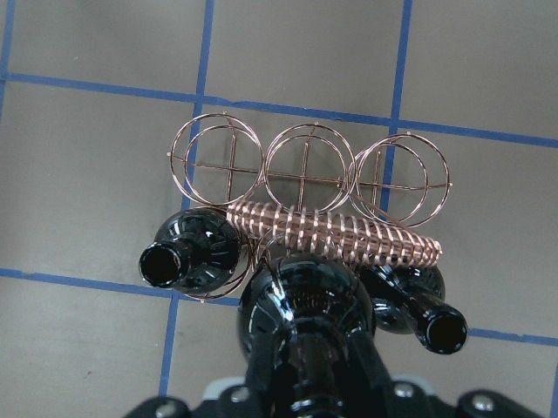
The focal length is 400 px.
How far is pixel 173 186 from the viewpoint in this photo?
489 millimetres

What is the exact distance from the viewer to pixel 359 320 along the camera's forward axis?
0.630ft

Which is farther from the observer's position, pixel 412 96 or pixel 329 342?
pixel 412 96

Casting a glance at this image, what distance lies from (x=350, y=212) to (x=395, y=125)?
0.386ft

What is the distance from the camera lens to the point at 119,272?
49.2 centimetres

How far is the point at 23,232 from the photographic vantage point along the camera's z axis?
19.35 inches

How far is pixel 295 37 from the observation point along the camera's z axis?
0.48 m

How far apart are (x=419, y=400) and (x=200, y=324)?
0.42 m

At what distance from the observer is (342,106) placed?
0.48 meters

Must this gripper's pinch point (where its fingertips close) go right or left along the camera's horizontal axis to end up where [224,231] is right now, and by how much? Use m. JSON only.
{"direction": "left", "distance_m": 0.059}

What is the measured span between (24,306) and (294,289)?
448 mm

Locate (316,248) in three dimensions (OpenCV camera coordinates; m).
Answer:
(0.014, 0.018, 0.175)

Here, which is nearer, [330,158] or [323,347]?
[323,347]

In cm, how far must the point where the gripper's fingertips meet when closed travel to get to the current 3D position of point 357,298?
4.9

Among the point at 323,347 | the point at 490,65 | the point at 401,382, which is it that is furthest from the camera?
the point at 490,65

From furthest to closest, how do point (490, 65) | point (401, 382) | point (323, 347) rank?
point (490, 65), point (323, 347), point (401, 382)

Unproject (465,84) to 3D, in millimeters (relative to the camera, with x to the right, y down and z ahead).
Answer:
(218, -148, 484)

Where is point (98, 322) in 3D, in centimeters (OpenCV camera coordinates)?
(-22.7, 14.3, 49.3)

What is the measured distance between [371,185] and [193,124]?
22.7 cm

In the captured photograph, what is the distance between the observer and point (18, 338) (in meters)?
0.49

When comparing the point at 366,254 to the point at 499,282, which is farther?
the point at 499,282

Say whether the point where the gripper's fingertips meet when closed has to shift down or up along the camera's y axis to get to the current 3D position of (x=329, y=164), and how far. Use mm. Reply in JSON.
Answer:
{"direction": "up", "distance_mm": 111}

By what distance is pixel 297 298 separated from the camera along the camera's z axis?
189mm

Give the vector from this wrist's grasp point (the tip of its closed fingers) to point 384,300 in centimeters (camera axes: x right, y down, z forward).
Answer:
(6.7, 1.3, 15.4)

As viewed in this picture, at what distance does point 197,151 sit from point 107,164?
0.362ft

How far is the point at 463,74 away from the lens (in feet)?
1.59

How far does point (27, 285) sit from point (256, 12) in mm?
435
